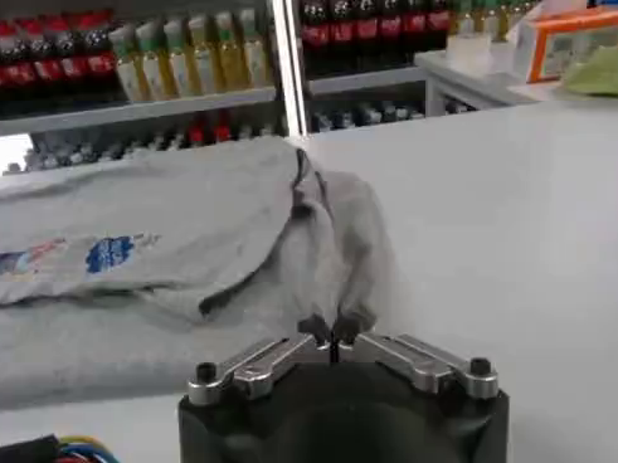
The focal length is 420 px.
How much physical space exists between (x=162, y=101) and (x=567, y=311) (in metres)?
1.18

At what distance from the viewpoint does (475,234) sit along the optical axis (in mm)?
307

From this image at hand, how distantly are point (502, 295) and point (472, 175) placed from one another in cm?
17.1

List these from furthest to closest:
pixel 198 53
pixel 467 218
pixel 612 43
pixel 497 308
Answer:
1. pixel 198 53
2. pixel 612 43
3. pixel 467 218
4. pixel 497 308

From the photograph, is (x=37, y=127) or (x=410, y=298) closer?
(x=410, y=298)

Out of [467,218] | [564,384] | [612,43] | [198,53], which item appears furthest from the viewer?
[198,53]

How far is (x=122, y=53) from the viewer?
45.29 inches

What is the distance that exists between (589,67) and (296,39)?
0.72 metres

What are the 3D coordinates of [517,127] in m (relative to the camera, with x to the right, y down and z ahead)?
(0.246, -0.122, 0.484)

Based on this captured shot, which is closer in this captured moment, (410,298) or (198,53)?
(410,298)

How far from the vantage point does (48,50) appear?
45.02 inches

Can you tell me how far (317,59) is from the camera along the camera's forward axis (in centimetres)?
119.1

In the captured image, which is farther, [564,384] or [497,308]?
[497,308]

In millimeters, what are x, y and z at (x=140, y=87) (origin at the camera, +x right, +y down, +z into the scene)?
(-480, -409, 1201)

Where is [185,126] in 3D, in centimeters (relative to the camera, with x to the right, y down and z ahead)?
(-37.7, -32.0, 128.7)

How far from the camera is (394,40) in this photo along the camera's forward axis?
3.878ft

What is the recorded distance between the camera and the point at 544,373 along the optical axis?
0.20m

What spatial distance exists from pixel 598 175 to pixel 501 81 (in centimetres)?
42.7

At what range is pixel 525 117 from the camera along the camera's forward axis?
51.1 centimetres

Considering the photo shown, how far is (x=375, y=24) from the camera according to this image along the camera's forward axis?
3.789 feet

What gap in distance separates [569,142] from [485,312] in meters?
0.30

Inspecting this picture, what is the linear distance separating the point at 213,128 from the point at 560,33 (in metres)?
0.93

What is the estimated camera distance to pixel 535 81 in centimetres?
67.8
